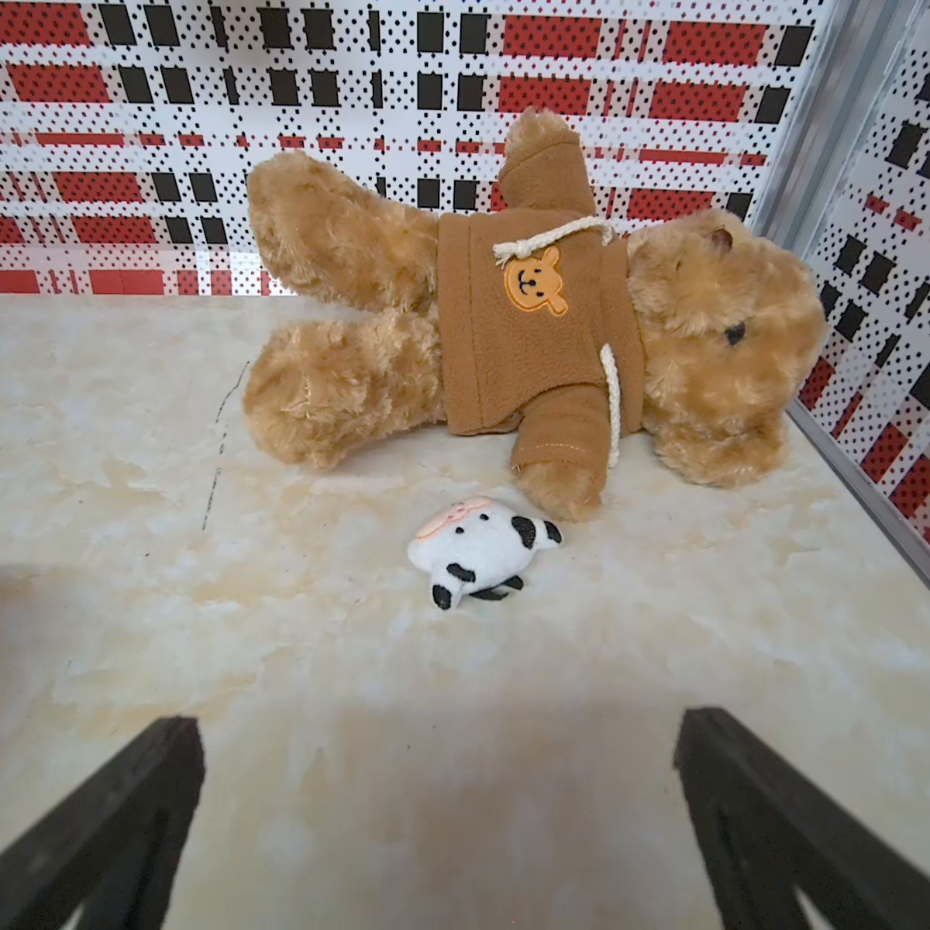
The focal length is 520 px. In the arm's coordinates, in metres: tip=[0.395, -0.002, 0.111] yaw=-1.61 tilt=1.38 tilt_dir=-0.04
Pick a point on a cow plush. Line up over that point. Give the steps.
Cow plush: pixel (478, 552)
Spot straight below the gripper: (429, 923)
Offset right in the image ≈ 0.021 m
Offset up in the image ≈ 0.115 m
Image right, in the arm's axes = (cos(yaw), sin(yaw)) = (cos(-1.61), sin(-1.61)) = (-0.039, -0.999)
Image up, in the arm's axes = (-sin(yaw), cos(yaw)) = (0.999, -0.039)
Move = offset right · image right + offset up · image up = 0.021 · (-0.039, -0.999) + 0.115 · (0.999, -0.039) = (0.114, -0.025) m
Target = tip + move = (0.395, -0.002) + (0.114, -0.025) = (0.509, -0.027) m
Length of the move = √(0.114² + (-0.025)²) = 0.117 m
Lined up already (within 0.02 m)? 0.117 ≥ 0.02, so no
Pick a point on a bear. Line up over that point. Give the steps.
Bear: pixel (529, 322)
Spot straight below the gripper: (429, 923)
Offset right in the image ≈ 0.049 m
Offset up in the image ≈ 0.206 m
Image right, in the arm's axes = (cos(yaw), sin(yaw)) = (cos(-1.61), sin(-1.61)) = (-0.039, -0.999)
Image up, in the arm's axes = (-sin(yaw), cos(yaw)) = (0.999, -0.039)
Move = offset right · image right + offset up · image up = 0.049 · (-0.039, -0.999) + 0.206 · (0.999, -0.039) = (0.204, -0.057) m
Target = tip + move = (0.395, -0.002) + (0.204, -0.057) = (0.599, -0.059) m
Length of the move = √(0.204² + (-0.057)²) = 0.212 m
Lined up already (within 0.02 m)? 0.212 ≥ 0.02, so no
